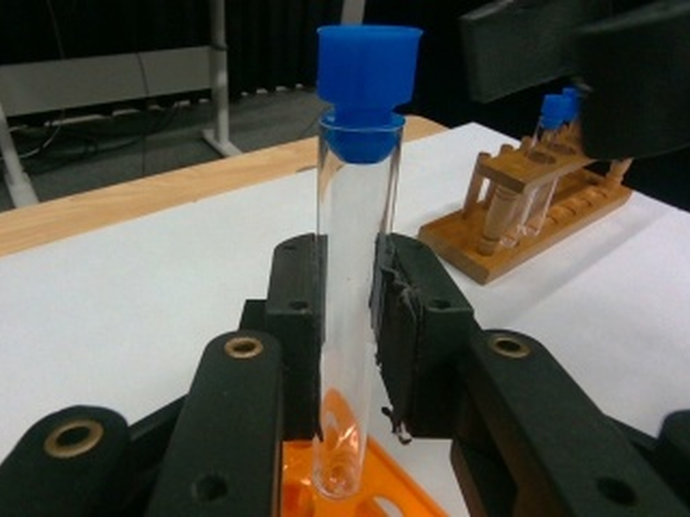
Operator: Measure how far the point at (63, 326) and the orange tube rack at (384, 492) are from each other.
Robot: 21.5 centimeters
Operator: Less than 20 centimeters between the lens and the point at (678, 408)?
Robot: No
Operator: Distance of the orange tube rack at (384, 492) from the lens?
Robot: 17.0 centimeters
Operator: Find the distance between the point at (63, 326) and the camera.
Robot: 27.0 centimeters
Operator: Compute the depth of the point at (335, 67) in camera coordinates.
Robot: 6.3 centimeters
